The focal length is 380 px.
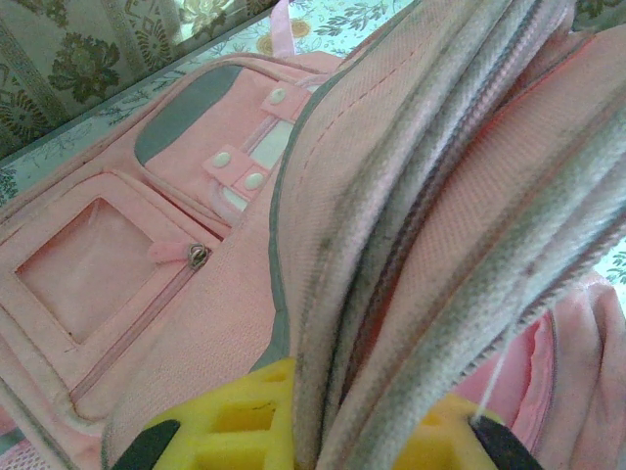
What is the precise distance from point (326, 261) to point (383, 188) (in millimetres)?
16

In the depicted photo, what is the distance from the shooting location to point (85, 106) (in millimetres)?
375

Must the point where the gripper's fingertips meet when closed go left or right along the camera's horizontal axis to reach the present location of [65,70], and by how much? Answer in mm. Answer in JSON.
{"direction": "left", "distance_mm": 226}

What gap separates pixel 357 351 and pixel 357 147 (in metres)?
0.040

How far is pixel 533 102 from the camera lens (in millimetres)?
64

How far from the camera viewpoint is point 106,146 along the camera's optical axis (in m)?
0.343

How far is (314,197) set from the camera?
8.3 centimetres

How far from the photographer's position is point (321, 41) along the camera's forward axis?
43.6 centimetres

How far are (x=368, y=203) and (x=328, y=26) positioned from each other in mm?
450

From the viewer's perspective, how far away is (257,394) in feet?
0.239

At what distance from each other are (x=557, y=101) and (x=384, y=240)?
1.39 inches

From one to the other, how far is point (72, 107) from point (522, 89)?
41.8 cm

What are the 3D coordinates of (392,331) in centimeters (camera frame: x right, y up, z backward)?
(1.2, -1.5, -6.1)

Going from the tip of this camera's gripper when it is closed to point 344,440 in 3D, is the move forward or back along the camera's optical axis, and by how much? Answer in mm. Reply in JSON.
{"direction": "back", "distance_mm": 35}

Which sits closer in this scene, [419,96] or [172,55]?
[419,96]

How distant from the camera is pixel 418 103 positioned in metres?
0.065

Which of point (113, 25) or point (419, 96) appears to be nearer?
point (419, 96)

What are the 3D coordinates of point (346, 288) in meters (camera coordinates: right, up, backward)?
(0.005, -0.009, -0.067)

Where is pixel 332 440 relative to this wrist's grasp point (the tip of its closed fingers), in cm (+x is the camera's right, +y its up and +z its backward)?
(0.1, 0.2, 3.5)

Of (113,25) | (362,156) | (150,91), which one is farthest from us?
(150,91)

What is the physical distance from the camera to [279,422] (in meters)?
0.064

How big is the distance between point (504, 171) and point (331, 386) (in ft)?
0.153

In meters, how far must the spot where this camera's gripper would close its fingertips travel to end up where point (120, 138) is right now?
0.329

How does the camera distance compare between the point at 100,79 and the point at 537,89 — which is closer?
the point at 537,89

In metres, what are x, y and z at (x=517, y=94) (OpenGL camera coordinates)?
(0.036, 0.025, -0.067)

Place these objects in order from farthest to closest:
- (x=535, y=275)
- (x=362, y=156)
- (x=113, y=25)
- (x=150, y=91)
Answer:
1. (x=150, y=91)
2. (x=113, y=25)
3. (x=362, y=156)
4. (x=535, y=275)

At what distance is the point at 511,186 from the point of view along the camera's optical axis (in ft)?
0.193
